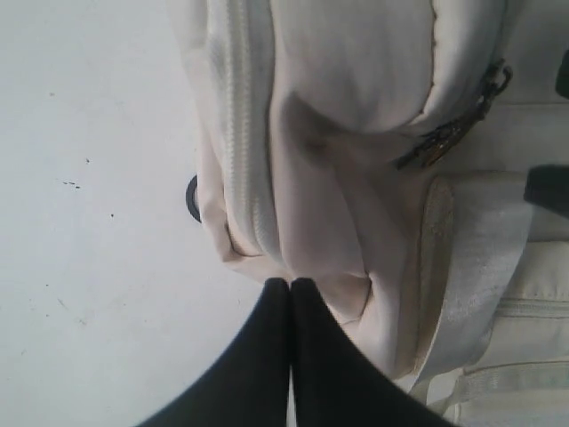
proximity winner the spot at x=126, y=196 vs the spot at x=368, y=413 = spot at x=368, y=413
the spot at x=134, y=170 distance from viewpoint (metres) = 0.258
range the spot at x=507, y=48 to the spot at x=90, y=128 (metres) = 0.226
